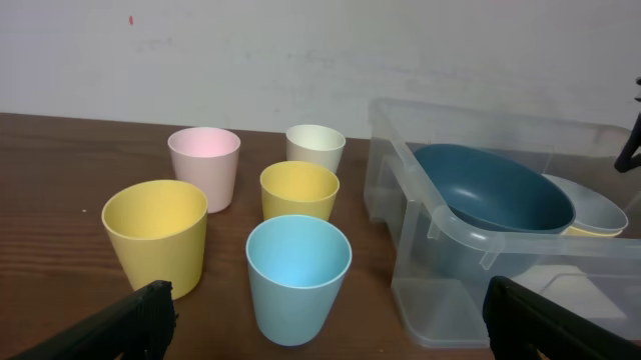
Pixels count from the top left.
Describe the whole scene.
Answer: Several plain cups in yellow, pink, white and light blue stand on a dark table. To their right is a clear plastic bin with a dark teal-blue vessel and some other items inside. A pale wall is behind the table, and dark gripper fingers show at the bottom of the view.
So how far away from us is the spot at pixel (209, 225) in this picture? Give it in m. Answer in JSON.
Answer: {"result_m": 0.367}
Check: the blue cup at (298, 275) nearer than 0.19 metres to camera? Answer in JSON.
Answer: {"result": false}
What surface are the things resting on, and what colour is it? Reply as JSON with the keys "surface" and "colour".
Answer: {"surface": "table", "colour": "dark brown"}
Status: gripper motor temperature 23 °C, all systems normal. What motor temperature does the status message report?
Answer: 23 °C
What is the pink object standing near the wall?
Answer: It is a plain pink cup.
